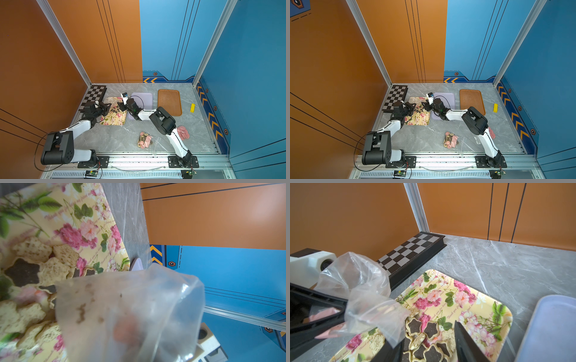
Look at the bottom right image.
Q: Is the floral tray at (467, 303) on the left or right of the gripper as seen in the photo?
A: right
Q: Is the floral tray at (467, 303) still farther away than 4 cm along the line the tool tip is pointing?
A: yes
